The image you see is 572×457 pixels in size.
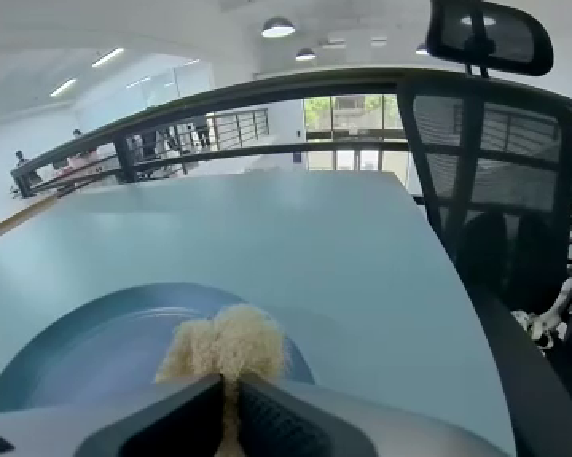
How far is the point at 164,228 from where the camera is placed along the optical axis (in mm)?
400

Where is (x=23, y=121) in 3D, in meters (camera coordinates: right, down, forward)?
(-5.980, -2.812, 3.322)

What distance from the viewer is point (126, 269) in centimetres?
28.7

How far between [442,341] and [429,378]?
0.132 ft

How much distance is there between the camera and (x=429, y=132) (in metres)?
0.448

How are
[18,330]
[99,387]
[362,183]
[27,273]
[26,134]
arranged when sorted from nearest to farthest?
[99,387] < [18,330] < [27,273] < [362,183] < [26,134]

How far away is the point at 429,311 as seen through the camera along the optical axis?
209 mm

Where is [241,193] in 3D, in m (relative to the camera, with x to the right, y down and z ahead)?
(-0.099, -0.081, 0.535)

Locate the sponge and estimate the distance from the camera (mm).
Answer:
(223, 343), 103 mm

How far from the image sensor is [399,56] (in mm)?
4854

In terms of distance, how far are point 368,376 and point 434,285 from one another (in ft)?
0.443

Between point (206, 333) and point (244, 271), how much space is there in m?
0.173

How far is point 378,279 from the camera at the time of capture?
0.836ft

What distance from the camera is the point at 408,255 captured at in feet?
0.959

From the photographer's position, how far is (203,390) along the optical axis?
0.077 m

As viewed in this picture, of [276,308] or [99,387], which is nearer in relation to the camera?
[99,387]

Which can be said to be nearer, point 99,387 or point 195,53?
point 99,387

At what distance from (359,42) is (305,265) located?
647.4 cm

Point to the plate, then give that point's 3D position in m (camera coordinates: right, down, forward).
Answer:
[82, 343], at (-0.190, 0.109, 0.158)
